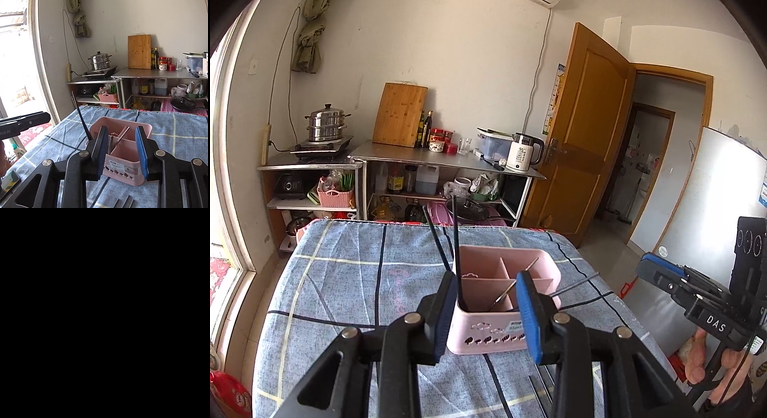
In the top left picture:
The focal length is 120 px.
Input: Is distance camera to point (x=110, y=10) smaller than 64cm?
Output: no
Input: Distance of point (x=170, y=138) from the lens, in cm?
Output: Point (x=170, y=138) sits about 38.5cm away.
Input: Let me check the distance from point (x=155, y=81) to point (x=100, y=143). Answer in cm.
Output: It comes to 147.9cm.
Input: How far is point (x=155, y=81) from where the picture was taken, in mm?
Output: Close to 1399mm.
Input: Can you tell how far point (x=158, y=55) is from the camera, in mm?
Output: Looks like 1323mm.
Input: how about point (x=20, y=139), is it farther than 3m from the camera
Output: no
